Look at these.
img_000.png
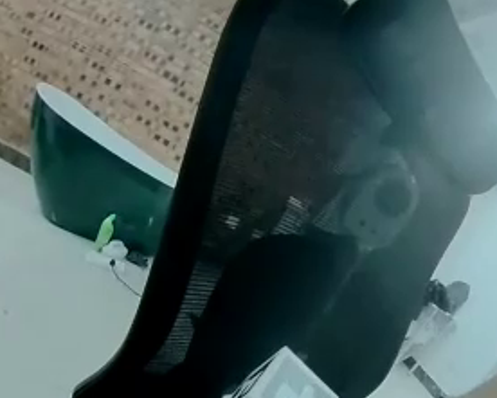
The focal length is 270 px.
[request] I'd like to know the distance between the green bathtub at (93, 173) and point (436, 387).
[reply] about 3.26 m
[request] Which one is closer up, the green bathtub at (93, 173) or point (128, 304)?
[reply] point (128, 304)
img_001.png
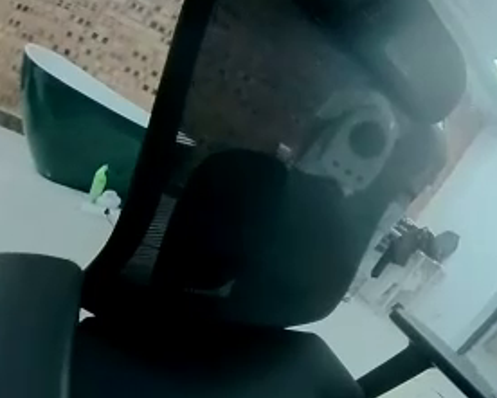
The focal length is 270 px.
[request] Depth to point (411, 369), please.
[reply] about 0.37 m
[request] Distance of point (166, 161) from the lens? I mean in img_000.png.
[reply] about 2.27 m
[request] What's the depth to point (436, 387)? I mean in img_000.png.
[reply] about 1.75 m
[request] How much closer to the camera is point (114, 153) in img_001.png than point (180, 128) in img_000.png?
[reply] 0.50 m
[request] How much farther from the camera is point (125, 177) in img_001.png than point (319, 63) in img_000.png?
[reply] 1.55 m
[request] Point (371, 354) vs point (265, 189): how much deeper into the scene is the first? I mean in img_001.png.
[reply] about 1.16 m
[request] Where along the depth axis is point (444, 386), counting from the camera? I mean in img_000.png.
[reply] about 1.69 m
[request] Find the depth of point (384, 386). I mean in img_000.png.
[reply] about 1.62 m
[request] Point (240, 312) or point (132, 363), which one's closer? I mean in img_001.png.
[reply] point (132, 363)
